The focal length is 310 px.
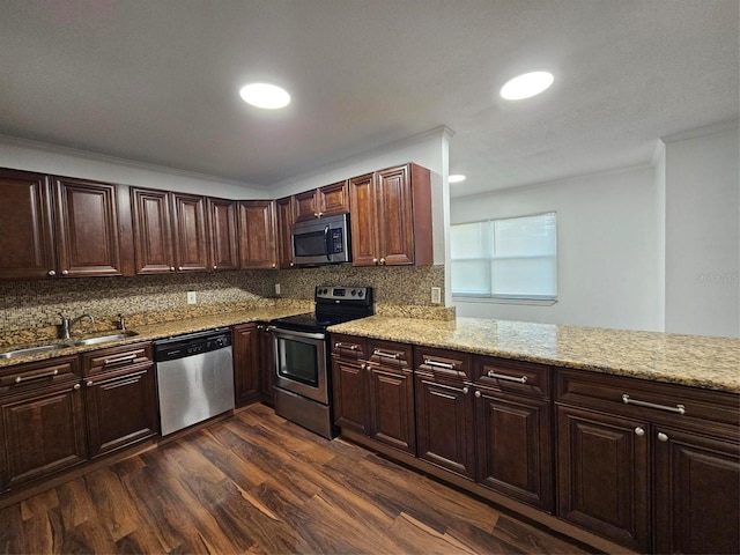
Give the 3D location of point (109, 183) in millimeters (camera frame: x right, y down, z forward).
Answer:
(-2145, -775, 2518)

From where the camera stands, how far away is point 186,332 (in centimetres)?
257

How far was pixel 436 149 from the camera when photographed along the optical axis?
2.46 metres

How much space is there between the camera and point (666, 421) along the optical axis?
125cm

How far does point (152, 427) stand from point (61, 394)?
0.64 meters

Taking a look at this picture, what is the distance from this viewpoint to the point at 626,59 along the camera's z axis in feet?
5.25

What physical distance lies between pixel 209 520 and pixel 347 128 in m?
2.67

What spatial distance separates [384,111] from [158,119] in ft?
5.01

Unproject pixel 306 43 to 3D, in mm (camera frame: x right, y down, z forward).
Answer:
(-290, -1077, 1407)

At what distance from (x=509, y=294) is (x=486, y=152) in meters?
2.56

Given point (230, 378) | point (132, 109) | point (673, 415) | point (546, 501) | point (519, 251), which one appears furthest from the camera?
point (519, 251)

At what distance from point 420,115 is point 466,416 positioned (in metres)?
2.01

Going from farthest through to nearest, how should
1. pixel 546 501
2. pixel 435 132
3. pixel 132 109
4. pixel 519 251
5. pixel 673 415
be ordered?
pixel 519 251 → pixel 435 132 → pixel 132 109 → pixel 546 501 → pixel 673 415

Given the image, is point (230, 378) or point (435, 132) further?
point (230, 378)

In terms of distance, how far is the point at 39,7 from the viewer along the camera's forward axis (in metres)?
1.17

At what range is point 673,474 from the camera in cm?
125

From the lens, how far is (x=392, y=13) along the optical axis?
125 centimetres

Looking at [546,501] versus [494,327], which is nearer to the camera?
[546,501]

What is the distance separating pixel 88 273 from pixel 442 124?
2992 mm

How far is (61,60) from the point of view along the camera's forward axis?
1.46 meters

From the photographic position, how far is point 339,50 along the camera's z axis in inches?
57.4

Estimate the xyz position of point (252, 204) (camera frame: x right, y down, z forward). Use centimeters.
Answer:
(-130, -81, 338)

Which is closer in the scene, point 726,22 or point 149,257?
point 726,22
